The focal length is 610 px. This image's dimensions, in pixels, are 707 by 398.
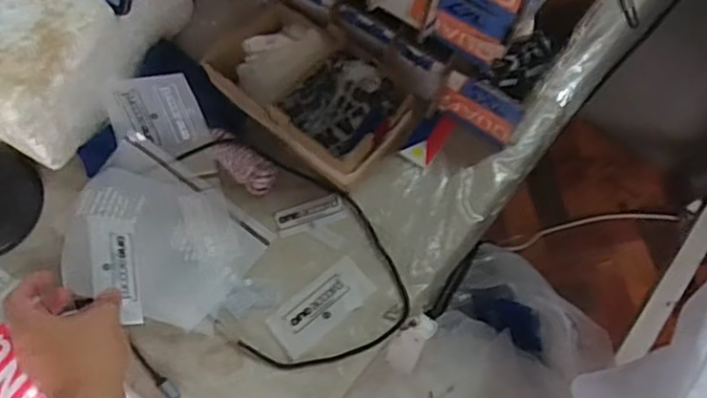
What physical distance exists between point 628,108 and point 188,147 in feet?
3.361

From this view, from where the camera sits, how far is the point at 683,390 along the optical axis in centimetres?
39.3

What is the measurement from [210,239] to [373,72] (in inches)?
8.83

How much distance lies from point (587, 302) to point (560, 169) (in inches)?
12.00

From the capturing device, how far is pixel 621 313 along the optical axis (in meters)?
1.353

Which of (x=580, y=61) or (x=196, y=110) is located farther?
(x=580, y=61)

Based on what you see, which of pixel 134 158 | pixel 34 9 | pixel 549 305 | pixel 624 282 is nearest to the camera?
pixel 34 9

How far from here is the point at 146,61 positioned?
0.615 m

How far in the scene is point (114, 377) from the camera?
1.369 ft

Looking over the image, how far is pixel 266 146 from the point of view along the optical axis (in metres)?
0.603

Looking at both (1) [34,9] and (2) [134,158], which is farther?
(2) [134,158]

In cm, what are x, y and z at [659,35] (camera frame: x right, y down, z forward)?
(56.5, -30.1, 114.6)

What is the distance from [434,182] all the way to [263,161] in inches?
6.52

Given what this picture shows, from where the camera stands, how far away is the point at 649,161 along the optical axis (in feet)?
4.529

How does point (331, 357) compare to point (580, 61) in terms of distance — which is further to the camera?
point (580, 61)

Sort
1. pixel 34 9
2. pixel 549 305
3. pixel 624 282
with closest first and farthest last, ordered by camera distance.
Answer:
pixel 34 9
pixel 549 305
pixel 624 282

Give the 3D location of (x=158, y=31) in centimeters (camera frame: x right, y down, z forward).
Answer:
(-19.8, -17.0, 61.6)

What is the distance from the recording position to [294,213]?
23.05 inches

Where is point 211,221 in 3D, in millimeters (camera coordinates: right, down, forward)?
(-136, 22, 579)

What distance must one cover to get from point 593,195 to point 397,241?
992mm

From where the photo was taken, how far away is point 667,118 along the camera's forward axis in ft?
4.207

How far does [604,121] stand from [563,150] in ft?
0.348

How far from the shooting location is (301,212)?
0.585 m
